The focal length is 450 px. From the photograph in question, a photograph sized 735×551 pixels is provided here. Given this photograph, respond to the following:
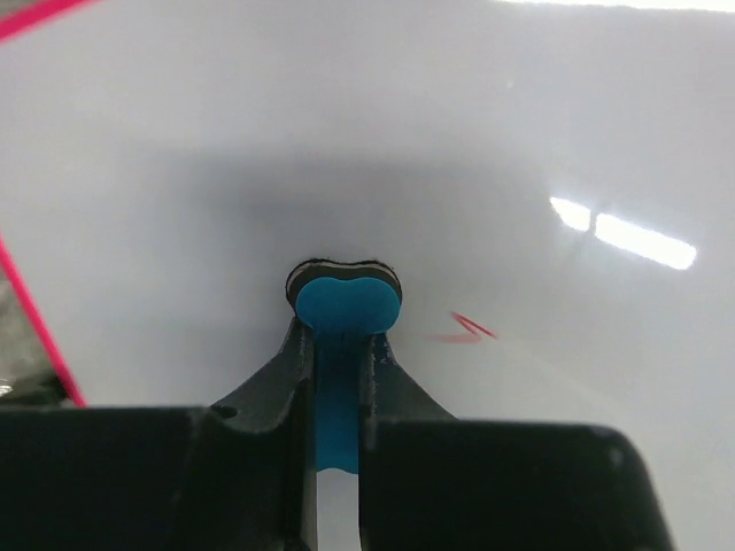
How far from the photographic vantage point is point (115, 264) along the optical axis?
16.7cm

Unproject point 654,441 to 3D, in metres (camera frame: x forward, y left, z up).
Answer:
(0.158, -0.103, -0.058)

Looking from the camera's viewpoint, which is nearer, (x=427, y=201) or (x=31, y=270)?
(x=427, y=201)

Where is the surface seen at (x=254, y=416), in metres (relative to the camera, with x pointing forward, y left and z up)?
(0.076, 0.019, -0.023)

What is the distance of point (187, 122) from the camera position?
14.7 centimetres

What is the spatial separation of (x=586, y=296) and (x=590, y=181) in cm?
3.7

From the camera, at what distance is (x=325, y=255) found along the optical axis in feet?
0.51

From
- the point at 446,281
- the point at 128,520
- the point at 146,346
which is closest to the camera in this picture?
the point at 128,520

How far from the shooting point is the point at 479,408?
16.5cm

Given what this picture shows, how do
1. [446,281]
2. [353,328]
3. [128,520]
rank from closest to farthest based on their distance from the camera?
[128,520], [353,328], [446,281]

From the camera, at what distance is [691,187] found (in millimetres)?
131

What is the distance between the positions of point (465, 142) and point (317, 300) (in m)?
0.07

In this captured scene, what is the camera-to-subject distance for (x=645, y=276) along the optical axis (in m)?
0.14

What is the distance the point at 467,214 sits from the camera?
144 mm

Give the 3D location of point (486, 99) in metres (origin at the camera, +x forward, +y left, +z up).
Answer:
(0.133, -0.036, 0.053)

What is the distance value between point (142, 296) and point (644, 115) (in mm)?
179

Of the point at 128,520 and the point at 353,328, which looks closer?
the point at 128,520

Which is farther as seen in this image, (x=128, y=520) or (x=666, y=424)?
(x=666, y=424)

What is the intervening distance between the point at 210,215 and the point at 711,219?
15.9cm

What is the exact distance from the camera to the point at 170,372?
17.9cm

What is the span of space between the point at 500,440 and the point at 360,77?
124 mm

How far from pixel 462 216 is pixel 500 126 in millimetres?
29

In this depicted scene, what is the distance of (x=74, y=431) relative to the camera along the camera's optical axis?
0.118 ft
